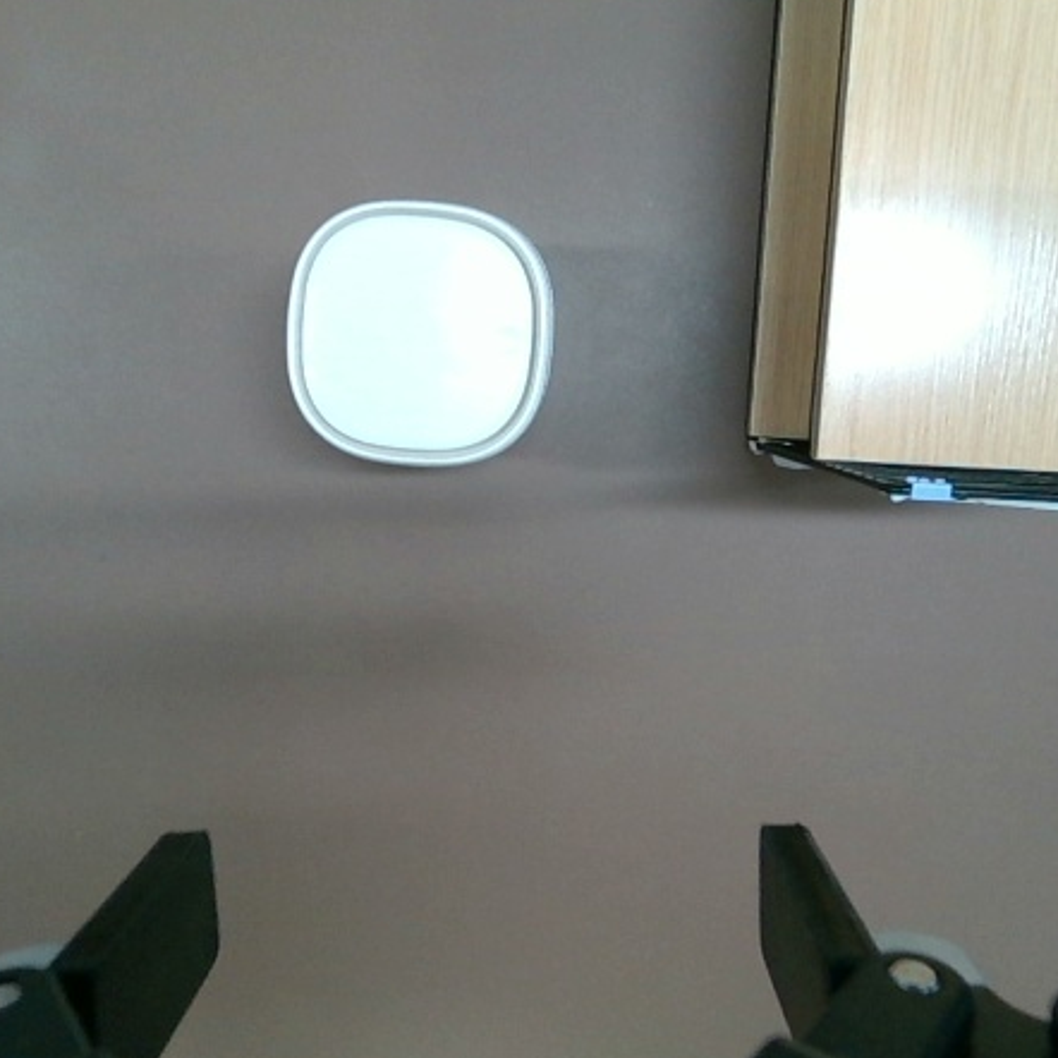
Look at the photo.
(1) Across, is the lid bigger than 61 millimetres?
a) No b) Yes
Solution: b)
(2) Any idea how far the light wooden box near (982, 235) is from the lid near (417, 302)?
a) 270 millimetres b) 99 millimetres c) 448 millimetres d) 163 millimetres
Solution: a)
